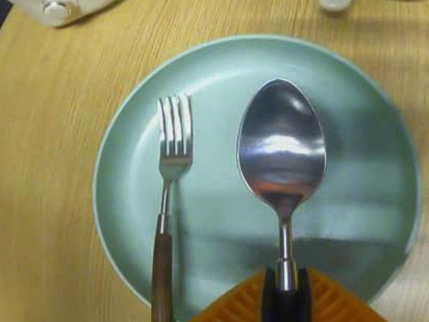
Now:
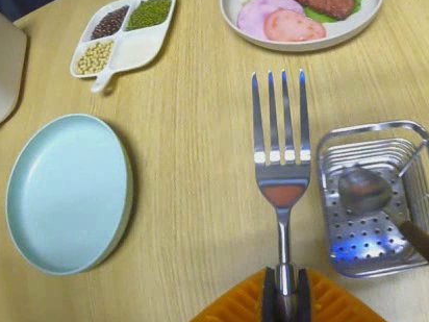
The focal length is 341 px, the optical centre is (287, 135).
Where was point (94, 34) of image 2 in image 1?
out of view
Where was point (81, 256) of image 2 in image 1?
hidden
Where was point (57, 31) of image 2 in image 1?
out of view
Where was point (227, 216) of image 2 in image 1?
out of view
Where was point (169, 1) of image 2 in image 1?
out of view
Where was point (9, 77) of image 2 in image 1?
out of view
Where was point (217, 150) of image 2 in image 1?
out of view
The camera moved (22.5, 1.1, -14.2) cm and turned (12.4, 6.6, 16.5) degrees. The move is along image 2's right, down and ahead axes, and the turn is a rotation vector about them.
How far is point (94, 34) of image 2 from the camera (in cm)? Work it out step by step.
Same point in image 1: out of view, so can't triangulate
Depth ≈ 46.0 cm
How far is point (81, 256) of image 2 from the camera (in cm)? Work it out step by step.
Same point in image 1: hidden, so can't triangulate
Depth ≈ 30.6 cm
